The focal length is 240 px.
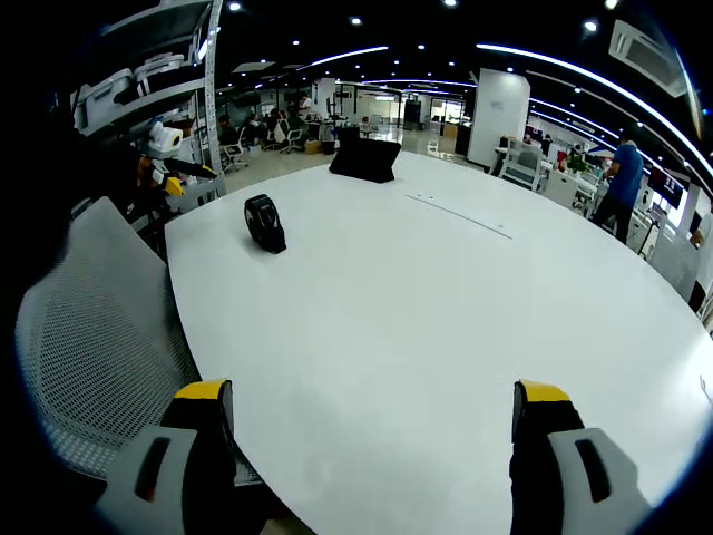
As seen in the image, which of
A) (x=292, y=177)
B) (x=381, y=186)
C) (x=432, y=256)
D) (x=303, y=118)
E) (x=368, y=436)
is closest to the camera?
(x=368, y=436)

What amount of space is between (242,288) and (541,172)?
3.256 metres

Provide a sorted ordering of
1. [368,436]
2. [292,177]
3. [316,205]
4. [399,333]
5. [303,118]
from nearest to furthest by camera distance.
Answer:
1. [368,436]
2. [399,333]
3. [316,205]
4. [292,177]
5. [303,118]

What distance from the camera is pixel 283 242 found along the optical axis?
1.279ft

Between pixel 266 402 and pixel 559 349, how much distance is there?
0.372m

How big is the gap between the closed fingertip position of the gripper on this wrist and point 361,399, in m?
0.100

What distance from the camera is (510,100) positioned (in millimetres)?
3387

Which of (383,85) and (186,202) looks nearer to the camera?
(186,202)

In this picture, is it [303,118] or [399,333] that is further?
[303,118]

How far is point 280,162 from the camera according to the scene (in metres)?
3.902

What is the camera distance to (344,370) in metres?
0.230

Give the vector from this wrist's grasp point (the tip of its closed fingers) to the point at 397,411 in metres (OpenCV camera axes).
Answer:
(0.026, 0.069, 0.070)

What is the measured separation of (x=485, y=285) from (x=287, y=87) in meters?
7.029

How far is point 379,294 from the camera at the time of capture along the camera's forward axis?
31.6 centimetres

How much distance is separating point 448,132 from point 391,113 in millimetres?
1586

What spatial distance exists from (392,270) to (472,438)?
0.844 feet

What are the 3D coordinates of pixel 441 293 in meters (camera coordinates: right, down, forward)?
(0.107, 0.028, 0.320)

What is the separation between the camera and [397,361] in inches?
9.41

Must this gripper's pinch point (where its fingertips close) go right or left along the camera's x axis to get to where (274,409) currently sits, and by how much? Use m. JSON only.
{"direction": "left", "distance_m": 0.092}

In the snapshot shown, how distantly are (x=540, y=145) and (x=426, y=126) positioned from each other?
315.9cm

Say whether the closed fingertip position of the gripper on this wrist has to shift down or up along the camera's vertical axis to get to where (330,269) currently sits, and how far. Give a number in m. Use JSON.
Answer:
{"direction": "up", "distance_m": 0.069}

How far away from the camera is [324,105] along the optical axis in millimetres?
5070

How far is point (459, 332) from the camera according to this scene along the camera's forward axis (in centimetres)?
26.8

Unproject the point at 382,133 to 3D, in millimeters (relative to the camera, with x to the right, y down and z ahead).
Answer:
(416, -3386, 4988)

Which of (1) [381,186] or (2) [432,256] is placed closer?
(2) [432,256]

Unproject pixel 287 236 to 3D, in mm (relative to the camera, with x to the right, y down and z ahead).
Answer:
(-147, -70, 430)

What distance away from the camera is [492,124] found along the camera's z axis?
3.982 m
